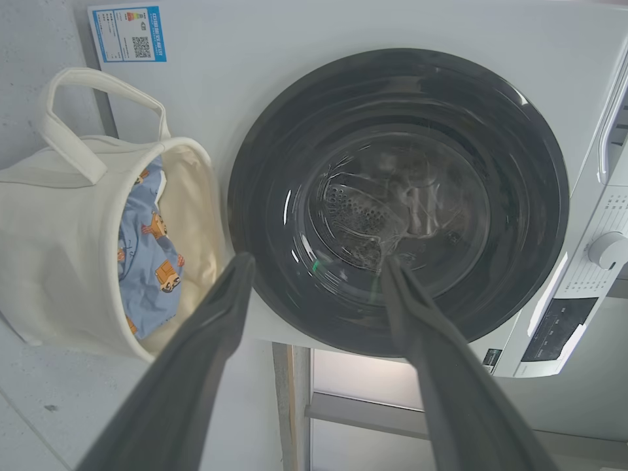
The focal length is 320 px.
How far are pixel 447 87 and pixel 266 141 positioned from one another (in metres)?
0.234

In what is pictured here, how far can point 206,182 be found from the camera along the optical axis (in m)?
0.505

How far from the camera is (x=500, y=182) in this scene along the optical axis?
422 millimetres

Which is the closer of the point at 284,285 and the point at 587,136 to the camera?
the point at 587,136

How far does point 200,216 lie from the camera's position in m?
0.531

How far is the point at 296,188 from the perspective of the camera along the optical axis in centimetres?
50.0

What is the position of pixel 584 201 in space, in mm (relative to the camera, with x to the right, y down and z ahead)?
(374, -46, 427)

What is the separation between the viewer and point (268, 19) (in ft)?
1.260

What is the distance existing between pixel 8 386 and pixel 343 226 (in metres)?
0.526

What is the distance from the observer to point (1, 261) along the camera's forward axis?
334 mm

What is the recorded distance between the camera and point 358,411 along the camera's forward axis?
6.606 ft

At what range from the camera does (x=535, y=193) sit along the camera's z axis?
1.329 feet

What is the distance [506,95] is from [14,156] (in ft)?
1.947

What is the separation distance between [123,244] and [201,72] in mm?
248

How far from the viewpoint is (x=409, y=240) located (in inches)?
21.26

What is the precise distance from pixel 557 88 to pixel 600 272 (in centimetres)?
30.1

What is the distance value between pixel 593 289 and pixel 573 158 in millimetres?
235

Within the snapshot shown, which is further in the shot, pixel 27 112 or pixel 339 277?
pixel 339 277

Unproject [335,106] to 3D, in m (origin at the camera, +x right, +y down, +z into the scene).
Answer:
(0.027, -0.164, 0.408)

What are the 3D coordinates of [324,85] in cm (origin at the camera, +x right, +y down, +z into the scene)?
(1.1, -18.2, 38.7)

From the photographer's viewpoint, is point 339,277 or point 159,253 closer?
point 159,253
